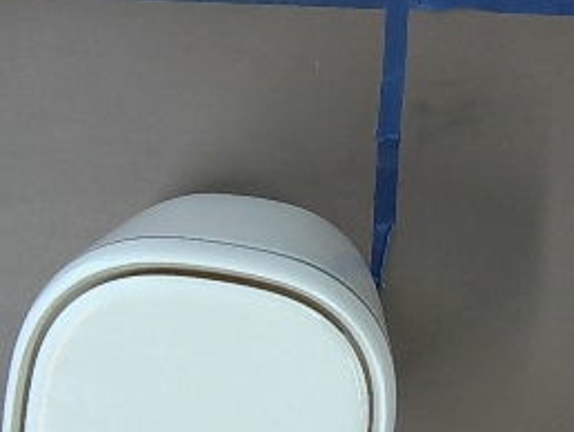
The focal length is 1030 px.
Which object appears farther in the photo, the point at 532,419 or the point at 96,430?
the point at 532,419

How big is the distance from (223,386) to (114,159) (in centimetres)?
15.9

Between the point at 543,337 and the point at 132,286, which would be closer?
the point at 132,286

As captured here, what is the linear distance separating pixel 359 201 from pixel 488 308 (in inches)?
3.08

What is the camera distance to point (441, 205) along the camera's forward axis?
1.515 feet

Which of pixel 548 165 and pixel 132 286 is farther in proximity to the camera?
pixel 548 165

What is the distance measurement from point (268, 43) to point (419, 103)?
0.235 ft

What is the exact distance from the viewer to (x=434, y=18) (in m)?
0.444

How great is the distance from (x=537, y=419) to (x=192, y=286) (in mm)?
219

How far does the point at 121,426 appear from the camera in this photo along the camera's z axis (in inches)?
13.73

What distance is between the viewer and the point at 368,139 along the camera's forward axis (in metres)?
0.458

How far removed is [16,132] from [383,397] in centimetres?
22.0

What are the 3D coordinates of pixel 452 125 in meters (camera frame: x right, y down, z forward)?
(0.074, -0.040, 0.454)

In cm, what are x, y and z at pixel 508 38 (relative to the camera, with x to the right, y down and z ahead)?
(9.7, -7.8, 44.4)

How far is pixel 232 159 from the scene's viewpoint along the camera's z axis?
0.464 m

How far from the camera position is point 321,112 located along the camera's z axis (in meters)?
0.456

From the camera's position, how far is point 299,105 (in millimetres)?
457

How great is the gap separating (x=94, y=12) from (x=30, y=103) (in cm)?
5.0

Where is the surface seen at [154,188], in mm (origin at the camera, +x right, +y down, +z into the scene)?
(-59, -13, 469)

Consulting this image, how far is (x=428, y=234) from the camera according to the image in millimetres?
465

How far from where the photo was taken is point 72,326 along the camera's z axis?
342mm
